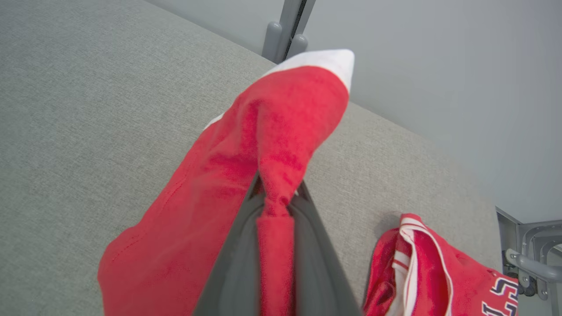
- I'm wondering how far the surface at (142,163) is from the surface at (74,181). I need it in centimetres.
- 5.5 cm.
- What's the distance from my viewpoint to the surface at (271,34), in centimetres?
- 53.3 cm.
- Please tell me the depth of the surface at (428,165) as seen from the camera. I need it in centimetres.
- 30.4 cm.
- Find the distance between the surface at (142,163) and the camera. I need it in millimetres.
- 200 mm.
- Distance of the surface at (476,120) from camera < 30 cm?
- No.
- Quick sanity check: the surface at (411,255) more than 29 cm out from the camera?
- No.
